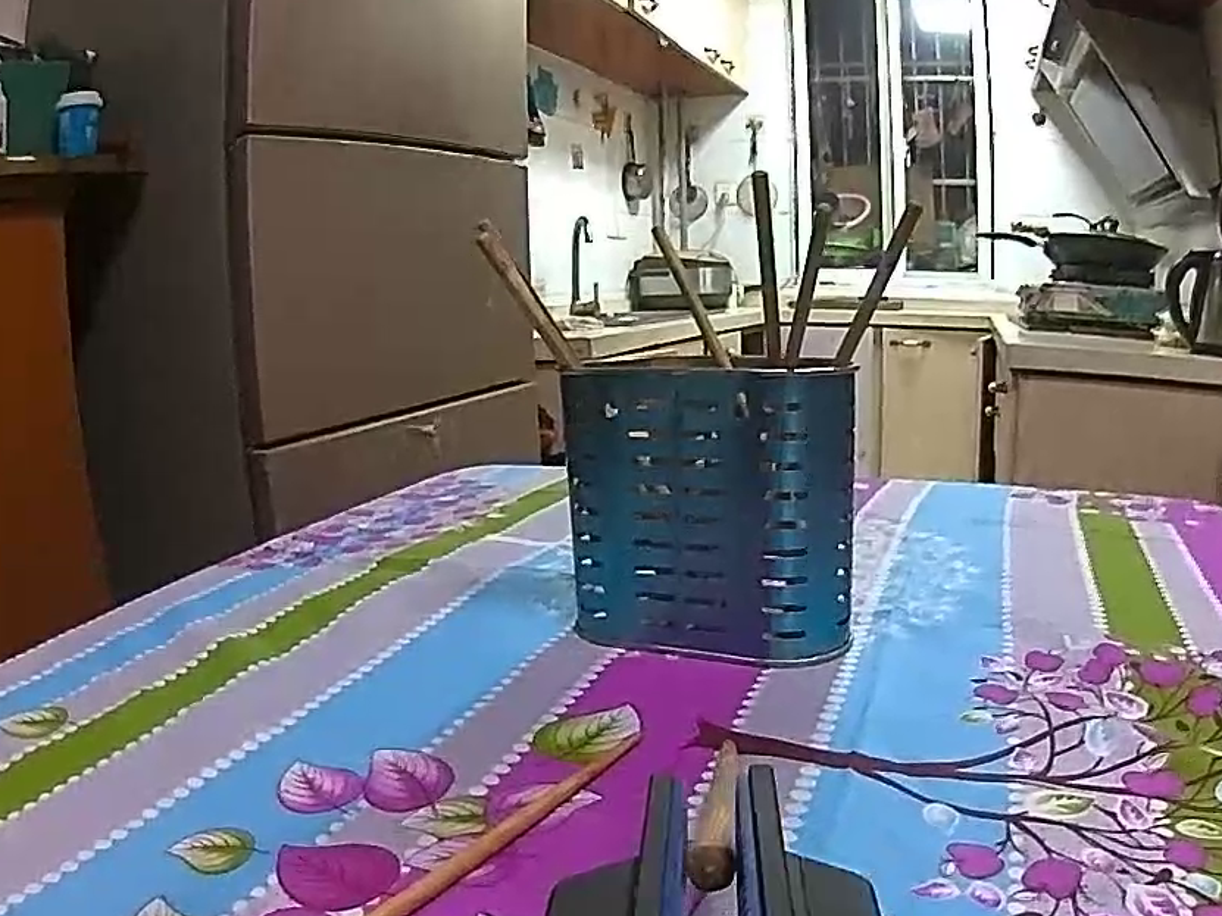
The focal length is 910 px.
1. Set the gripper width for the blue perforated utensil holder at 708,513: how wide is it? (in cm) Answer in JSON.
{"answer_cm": 13.8}
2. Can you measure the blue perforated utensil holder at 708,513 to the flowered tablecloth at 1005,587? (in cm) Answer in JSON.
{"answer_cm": 20.6}
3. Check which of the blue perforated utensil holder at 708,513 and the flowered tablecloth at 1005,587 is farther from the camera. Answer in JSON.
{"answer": "flowered tablecloth"}
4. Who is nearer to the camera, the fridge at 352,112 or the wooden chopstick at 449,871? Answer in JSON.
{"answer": "wooden chopstick"}
